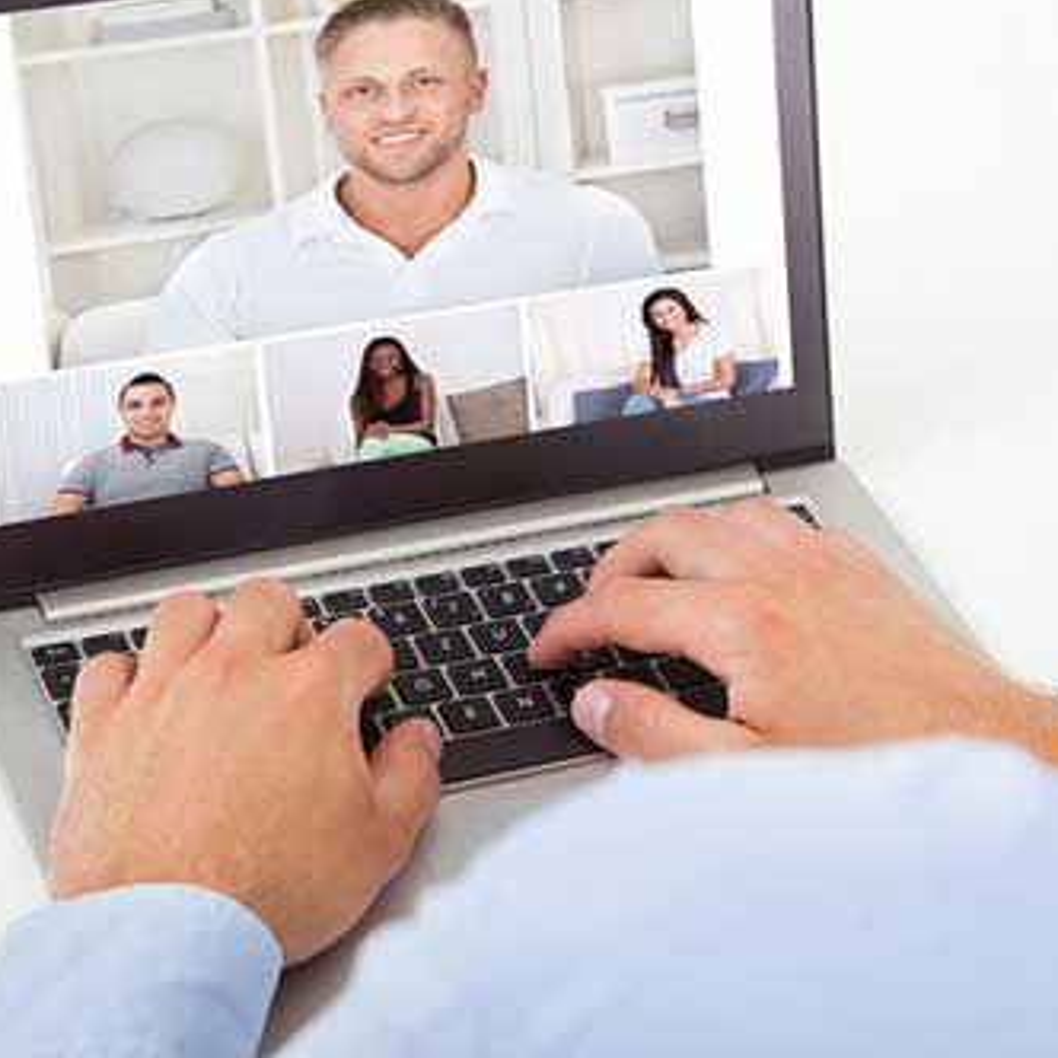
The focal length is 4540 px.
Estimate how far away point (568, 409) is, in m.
1.627
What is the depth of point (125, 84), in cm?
152.4
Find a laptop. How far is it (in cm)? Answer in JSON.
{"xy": [345, 345], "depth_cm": 158.4}
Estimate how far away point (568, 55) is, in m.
1.566
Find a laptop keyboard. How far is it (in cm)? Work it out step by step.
Pixel: (457, 658)
Opposite edges: (30, 651), (724, 689)
Size in the image = √((724 - 30)² + (689 - 651)²) = 695 px
Actual size ≈ 23.3 cm
Distance = focal length × actual size / size in the image = 4540 × 23.3 / 695 = 152.2 cm
